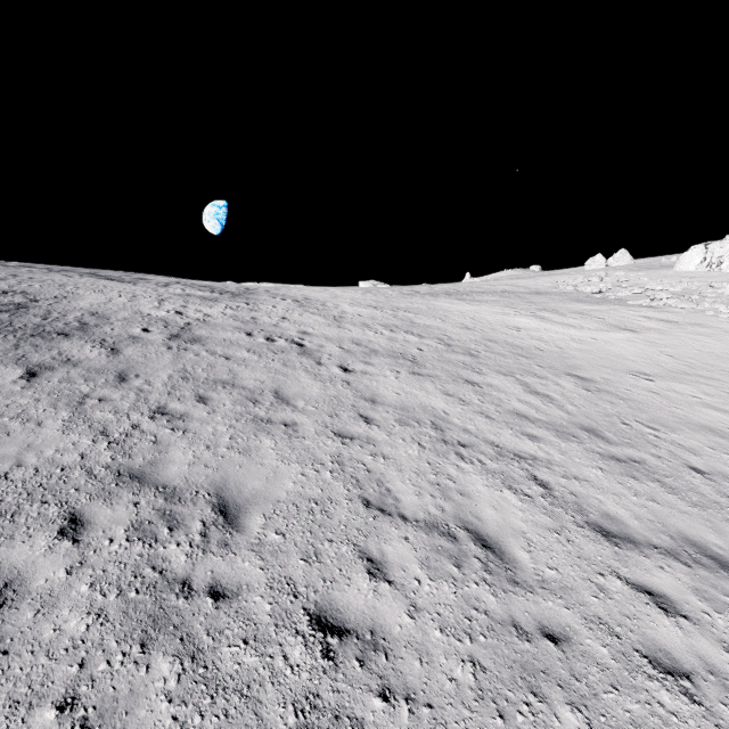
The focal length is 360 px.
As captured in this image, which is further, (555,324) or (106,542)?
(555,324)

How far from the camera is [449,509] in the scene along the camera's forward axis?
643 centimetres

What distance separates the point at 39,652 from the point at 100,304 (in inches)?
687

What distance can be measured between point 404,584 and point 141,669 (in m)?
3.03

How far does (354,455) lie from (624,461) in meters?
6.40

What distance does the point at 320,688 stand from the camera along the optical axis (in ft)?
12.0

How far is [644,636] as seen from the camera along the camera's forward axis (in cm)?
471

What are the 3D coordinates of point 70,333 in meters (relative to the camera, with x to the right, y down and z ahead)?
(-9.90, -1.05, 12.26)

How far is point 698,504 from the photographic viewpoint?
7.40 meters

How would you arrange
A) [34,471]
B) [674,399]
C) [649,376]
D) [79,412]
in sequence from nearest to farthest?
[34,471] < [79,412] < [674,399] < [649,376]

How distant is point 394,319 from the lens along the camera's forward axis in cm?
2073

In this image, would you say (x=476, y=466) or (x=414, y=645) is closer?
(x=414, y=645)

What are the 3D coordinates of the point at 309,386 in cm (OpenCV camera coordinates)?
(-160, 64, 1053)

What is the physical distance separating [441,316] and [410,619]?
19.2 metres

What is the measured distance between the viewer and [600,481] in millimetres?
7785

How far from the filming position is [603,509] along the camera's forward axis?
6.96m

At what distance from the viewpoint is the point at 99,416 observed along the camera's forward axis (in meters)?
7.55

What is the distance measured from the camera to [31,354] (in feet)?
33.0

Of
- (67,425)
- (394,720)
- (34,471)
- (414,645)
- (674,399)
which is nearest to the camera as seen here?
(394,720)

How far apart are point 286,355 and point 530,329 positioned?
13.5 meters

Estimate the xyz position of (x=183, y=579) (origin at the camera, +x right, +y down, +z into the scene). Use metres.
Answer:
(-2.23, 2.65, 4.50)

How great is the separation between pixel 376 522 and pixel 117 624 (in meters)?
3.47

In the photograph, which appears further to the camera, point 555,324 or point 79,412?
point 555,324
